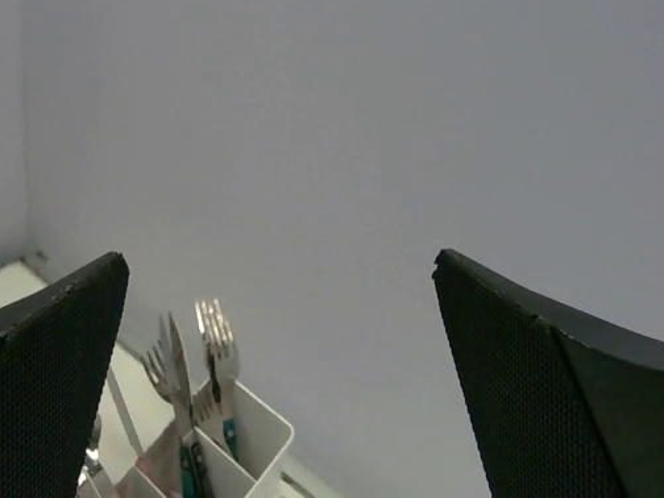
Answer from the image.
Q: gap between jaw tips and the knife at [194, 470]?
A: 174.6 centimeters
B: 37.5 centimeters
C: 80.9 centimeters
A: B
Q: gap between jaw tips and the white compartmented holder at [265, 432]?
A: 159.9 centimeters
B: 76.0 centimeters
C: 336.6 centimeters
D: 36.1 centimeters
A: D
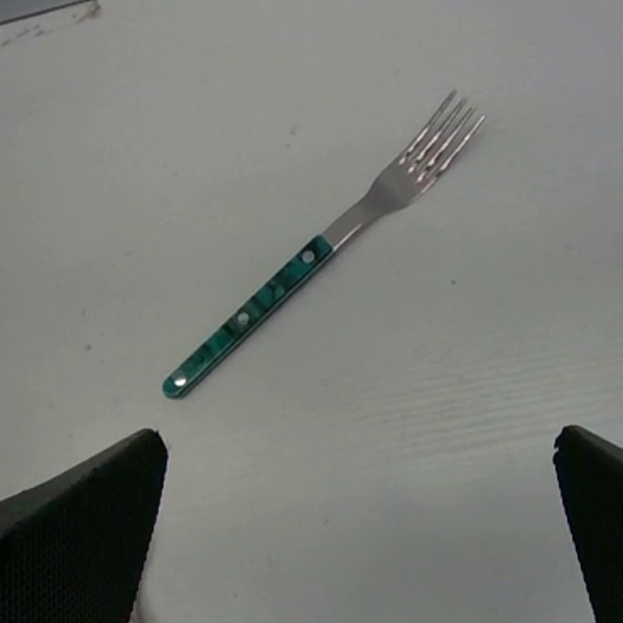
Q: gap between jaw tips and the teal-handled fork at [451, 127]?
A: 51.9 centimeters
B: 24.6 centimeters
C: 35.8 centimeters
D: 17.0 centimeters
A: B
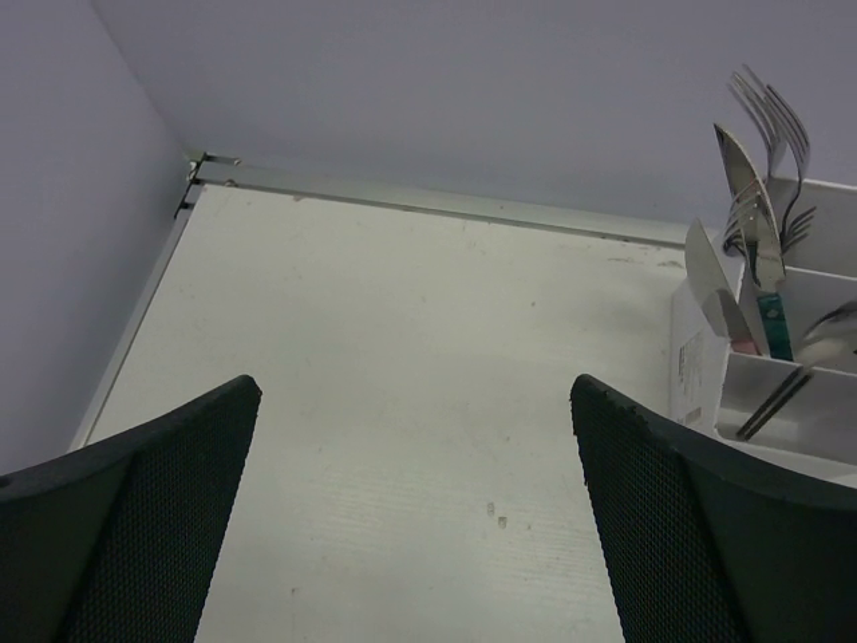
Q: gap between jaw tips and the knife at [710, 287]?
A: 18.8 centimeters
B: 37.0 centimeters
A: A
